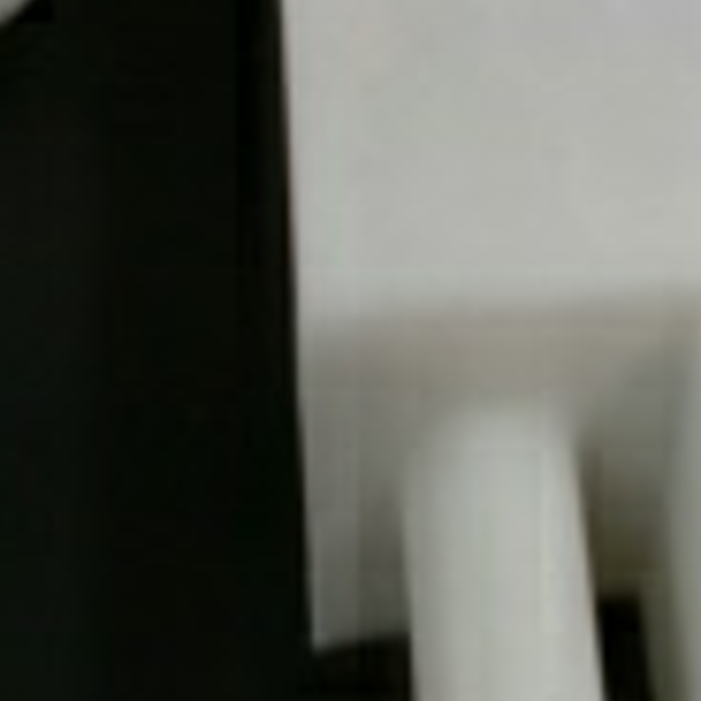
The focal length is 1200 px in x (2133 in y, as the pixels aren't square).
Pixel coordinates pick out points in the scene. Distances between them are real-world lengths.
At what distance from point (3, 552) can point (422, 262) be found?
4.2cm

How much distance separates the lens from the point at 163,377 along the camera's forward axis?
11.8 cm

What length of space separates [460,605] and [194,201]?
4.0 cm

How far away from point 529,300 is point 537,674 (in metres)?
0.017

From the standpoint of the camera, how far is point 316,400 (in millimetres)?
104

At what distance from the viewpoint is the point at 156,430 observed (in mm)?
116

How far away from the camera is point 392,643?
4.29 inches

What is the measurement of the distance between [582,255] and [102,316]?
48mm

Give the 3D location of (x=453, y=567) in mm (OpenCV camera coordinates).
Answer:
(9, 10, 102)

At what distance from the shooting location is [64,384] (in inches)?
4.65

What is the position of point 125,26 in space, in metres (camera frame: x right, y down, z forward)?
(-0.023, -0.019, 0.131)

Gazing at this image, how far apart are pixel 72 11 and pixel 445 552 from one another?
5.6 centimetres

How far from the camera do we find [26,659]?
109mm

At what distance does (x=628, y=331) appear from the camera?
0.100 metres

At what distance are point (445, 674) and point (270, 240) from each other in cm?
3.5

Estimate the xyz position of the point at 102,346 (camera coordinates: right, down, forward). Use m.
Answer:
(-0.023, 0.000, 0.119)

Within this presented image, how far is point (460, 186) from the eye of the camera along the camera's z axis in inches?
3.99

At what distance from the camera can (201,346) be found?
119mm
